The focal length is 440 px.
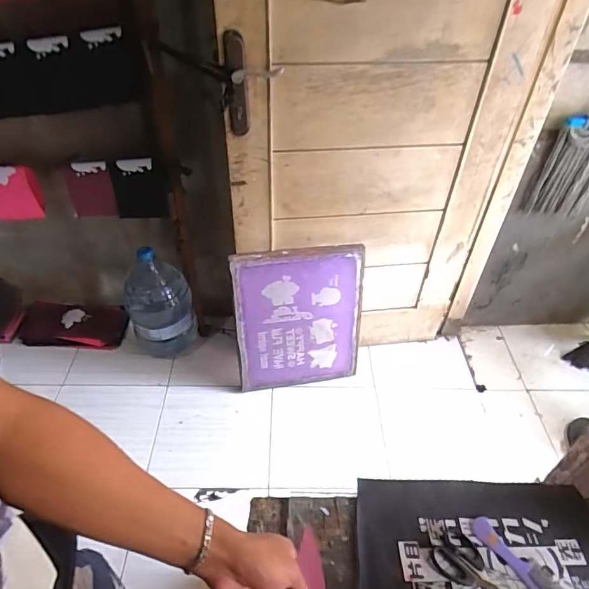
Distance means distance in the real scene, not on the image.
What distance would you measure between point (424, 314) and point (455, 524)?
110.0 cm

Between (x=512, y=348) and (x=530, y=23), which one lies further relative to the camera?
(x=512, y=348)

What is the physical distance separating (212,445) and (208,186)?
0.89 meters

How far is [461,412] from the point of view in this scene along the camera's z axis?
1.67m

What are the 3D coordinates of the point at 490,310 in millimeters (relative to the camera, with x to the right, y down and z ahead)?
(860, 71, 1933)

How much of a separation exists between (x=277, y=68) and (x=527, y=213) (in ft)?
3.30

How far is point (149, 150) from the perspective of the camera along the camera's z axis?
1363 millimetres

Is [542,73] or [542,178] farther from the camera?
[542,178]

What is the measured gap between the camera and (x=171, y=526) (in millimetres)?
388

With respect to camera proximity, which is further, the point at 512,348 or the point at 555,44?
the point at 512,348

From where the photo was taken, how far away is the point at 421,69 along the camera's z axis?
1.09m

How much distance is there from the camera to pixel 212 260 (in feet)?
5.30

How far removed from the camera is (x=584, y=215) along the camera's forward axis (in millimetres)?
1533

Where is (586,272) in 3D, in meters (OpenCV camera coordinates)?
(1.119, -0.084, 1.692)

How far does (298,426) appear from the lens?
5.431 feet

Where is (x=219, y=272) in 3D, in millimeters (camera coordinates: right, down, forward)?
(-279, -81, 1653)

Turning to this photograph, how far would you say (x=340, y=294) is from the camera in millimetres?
1535

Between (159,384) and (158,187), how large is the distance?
0.75 metres

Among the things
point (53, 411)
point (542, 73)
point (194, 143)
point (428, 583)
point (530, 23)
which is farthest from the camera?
point (194, 143)

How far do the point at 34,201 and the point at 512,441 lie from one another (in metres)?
1.83

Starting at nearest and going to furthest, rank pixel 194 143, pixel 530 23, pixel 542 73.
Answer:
1. pixel 530 23
2. pixel 542 73
3. pixel 194 143

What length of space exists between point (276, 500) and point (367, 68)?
38.65 inches

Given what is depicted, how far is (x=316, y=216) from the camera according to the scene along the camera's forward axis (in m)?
1.40
